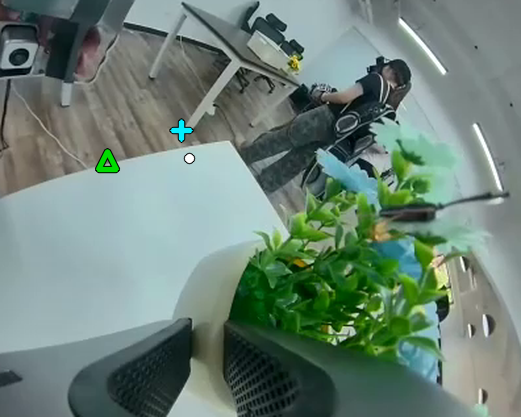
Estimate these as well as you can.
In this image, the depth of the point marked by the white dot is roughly 15.4 in.
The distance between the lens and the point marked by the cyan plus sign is 58.9 in.
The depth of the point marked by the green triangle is 36.7 in.
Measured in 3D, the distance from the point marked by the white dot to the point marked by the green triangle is 37.2 in.
